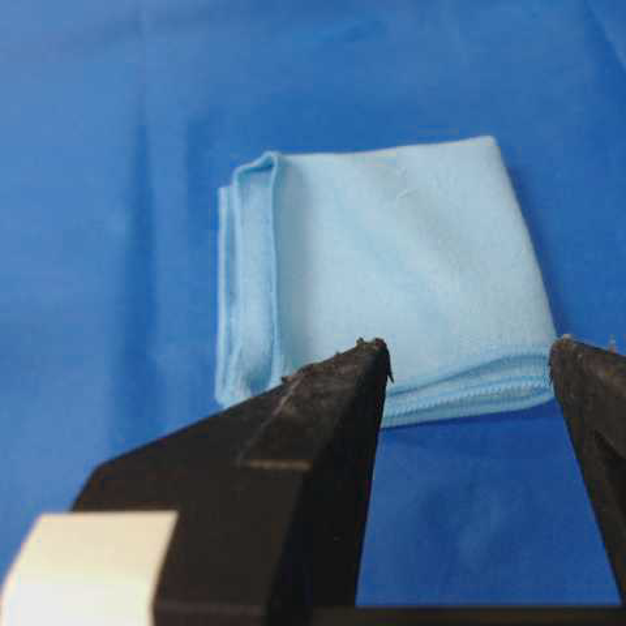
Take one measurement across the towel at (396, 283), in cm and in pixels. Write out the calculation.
Real size: about 14.8 cm
Opposite edges: (219, 296), (541, 274)
Apparent size = sqrt((541 - 219)^2 + (296 - 274)^2) = 323 px
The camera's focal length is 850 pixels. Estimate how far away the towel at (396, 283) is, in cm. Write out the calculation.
Depth = focal length * real size / apparent size = 850 * 14.8 / 323 = 38.9 cm
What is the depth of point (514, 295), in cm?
37.5
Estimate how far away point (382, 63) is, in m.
0.52
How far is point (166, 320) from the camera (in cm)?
39.4
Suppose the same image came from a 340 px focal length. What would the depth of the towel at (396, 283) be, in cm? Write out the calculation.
Depth = focal length * real size / apparent size = 340 * 14.8 / 323 = 15.6 cm
